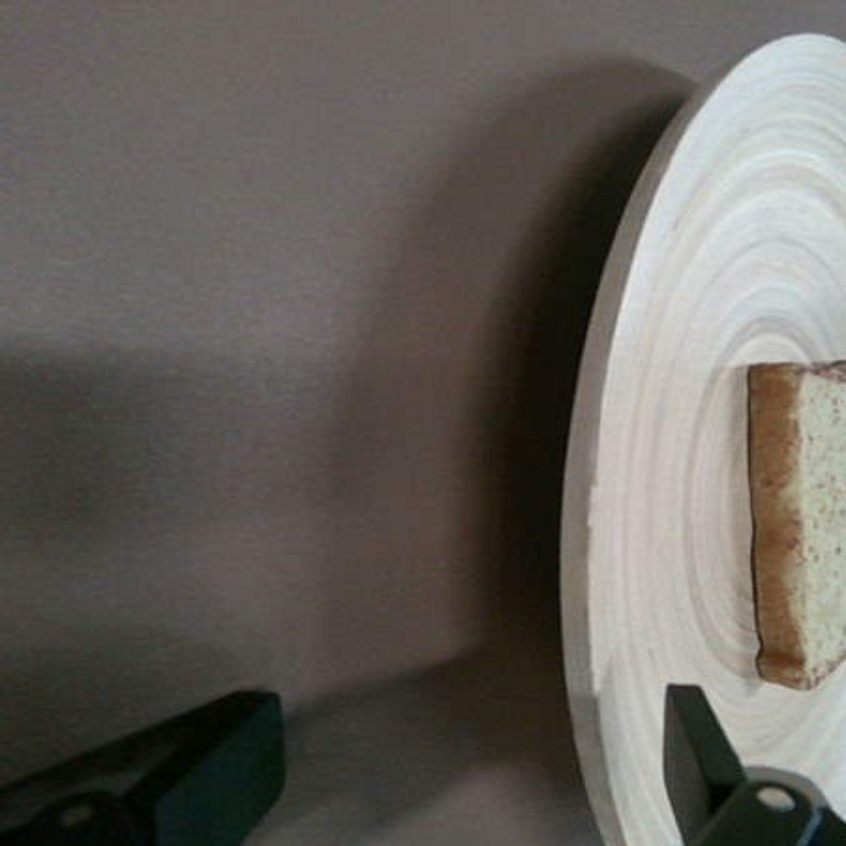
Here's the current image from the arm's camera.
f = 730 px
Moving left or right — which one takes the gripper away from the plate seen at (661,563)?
left
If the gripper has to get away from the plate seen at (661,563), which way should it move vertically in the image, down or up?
down
